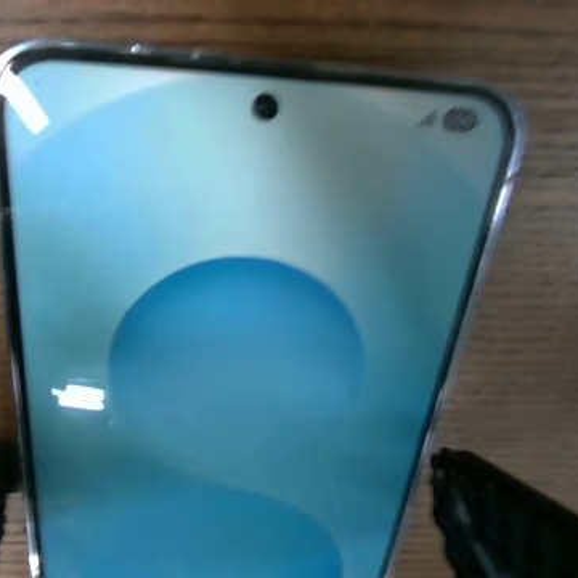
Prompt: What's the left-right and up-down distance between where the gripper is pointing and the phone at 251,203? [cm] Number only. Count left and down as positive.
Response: (-0.4, -5.0)

